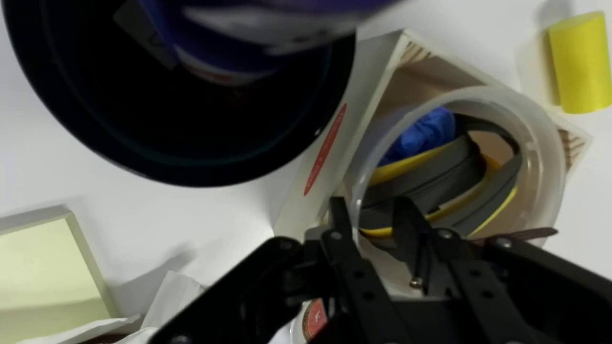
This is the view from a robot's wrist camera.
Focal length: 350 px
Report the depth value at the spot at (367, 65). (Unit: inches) Depth: 7.2in.
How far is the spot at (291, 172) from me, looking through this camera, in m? Looks like 0.229m.
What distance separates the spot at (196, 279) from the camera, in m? Close to 0.235m.
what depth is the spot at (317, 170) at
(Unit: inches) I'd estimate 7.8in.
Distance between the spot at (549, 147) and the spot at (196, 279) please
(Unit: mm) Straight line: 220mm.
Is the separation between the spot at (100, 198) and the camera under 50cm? Yes
